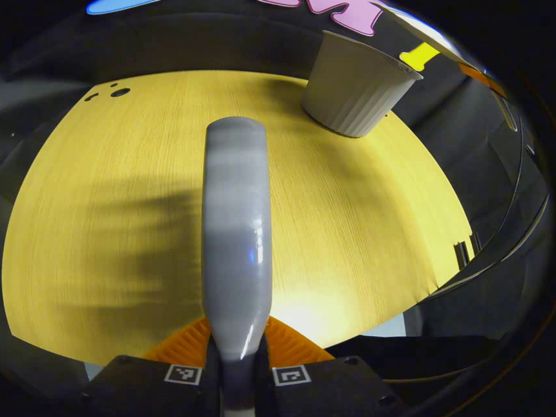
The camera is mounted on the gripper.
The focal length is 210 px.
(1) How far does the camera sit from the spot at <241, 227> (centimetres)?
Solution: 9.7
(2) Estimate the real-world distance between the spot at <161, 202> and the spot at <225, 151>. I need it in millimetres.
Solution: 108
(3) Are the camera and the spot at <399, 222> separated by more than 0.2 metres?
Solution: Yes.
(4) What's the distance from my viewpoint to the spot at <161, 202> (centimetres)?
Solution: 17.2
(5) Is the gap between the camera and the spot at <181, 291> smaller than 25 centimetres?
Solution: Yes.
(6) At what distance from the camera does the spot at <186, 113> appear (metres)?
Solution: 0.235
